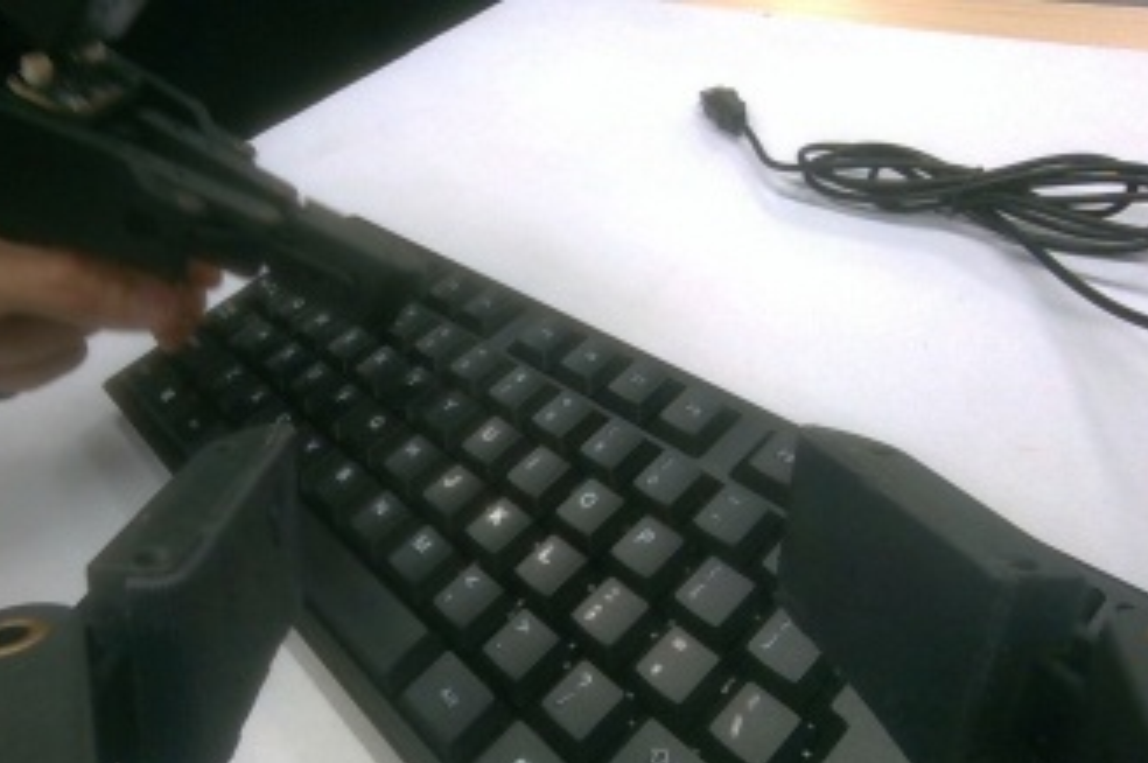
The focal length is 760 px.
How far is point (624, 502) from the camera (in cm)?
19.2
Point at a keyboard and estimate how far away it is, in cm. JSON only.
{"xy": [558, 638], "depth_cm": 17.1}
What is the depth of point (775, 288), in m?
0.268
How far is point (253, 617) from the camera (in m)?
0.082
